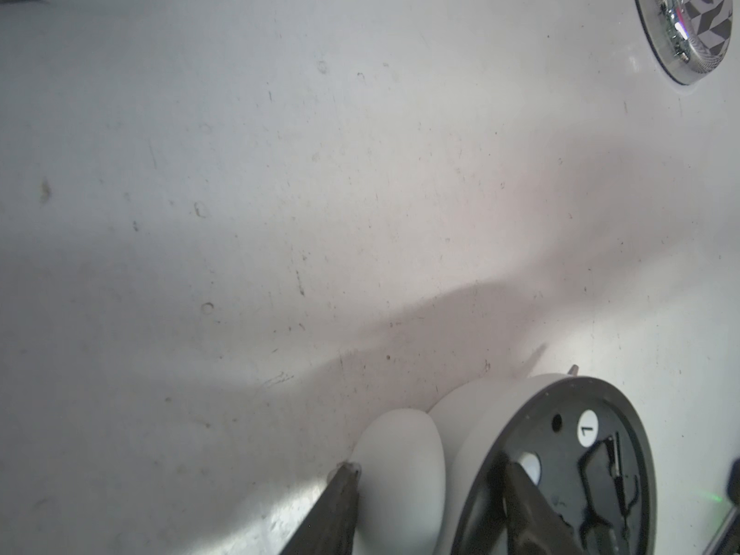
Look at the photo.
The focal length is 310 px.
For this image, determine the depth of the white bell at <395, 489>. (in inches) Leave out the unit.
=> 3.3
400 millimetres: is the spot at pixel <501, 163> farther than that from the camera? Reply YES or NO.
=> NO
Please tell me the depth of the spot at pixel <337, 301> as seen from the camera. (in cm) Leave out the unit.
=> 12.5
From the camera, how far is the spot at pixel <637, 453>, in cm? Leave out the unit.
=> 11.5
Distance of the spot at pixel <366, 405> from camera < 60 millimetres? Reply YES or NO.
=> NO
